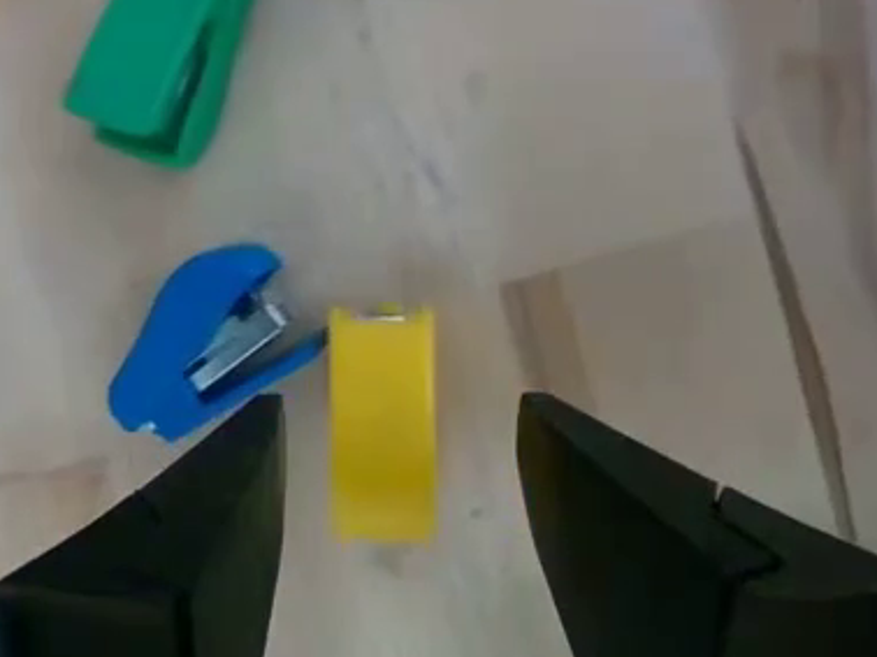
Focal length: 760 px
**Question:** How far must I translate sideways so my jaws align with the green stapler at (161, 42)?
[A] 0.040 meters to the right
[B] 0.040 meters to the left
**Answer:** B

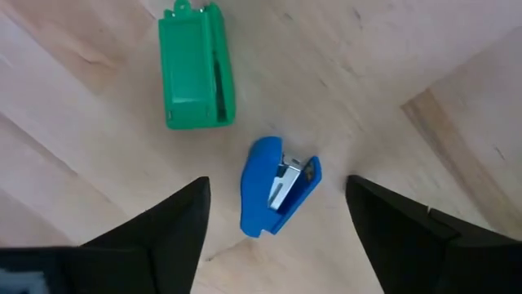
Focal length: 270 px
**Question:** How far must I translate sideways so my jaws align with the green plastic stapler at (196, 67)?
[A] 0.028 meters to the right
[B] 0.028 meters to the left
**Answer:** B

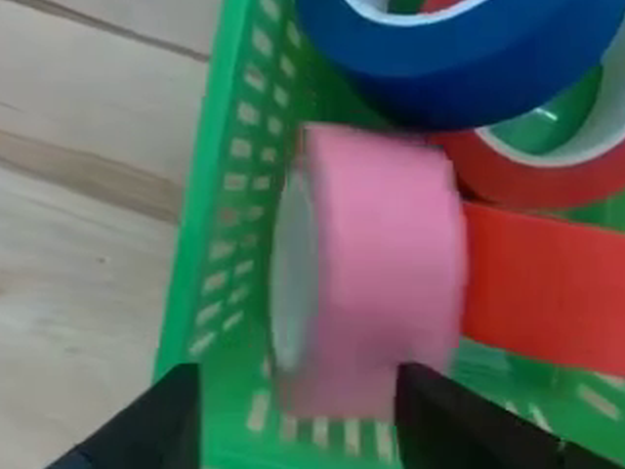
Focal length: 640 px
**Question:** How far must I translate sideways so my jaws align with the pink tape roll at (364, 294)?
**Answer:** 0.009 meters to the right.

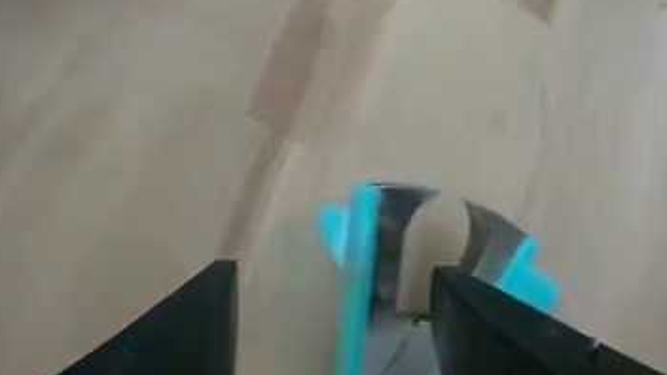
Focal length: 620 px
**Question:** How far must I translate sideways so my jaws align with the teal stapler remover at (389, 321)?
**Answer:** 0.015 meters to the right.

